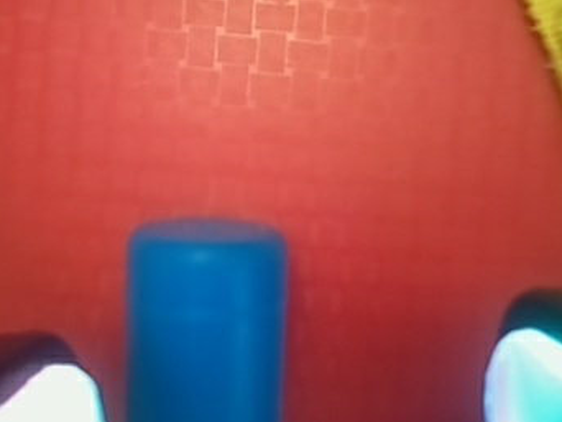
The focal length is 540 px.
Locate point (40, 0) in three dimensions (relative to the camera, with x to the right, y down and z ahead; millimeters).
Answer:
(-57, -49, 125)

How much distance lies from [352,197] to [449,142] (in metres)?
0.027

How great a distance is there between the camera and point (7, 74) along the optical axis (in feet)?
0.415

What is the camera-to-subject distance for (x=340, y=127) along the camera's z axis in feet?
0.417

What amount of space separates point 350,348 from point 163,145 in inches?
2.62

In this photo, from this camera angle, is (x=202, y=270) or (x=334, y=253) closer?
(x=202, y=270)

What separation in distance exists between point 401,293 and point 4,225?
9.7 cm

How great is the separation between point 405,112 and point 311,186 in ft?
0.093

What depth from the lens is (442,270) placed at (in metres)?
0.131

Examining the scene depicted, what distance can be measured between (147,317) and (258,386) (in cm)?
2.7

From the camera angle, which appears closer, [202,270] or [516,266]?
[202,270]

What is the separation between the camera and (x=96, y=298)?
132mm

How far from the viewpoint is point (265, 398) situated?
115 mm

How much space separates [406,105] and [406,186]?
0.019 meters

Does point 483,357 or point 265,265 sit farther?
point 483,357

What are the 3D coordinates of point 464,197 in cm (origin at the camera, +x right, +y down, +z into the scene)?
(4.4, -0.3, 12.9)

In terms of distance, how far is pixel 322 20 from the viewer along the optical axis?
12.4 centimetres

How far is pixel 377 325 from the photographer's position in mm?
133

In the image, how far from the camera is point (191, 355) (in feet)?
0.363

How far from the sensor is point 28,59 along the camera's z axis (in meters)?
0.126

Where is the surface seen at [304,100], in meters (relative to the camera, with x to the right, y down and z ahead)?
(0.006, -0.026, 0.127)
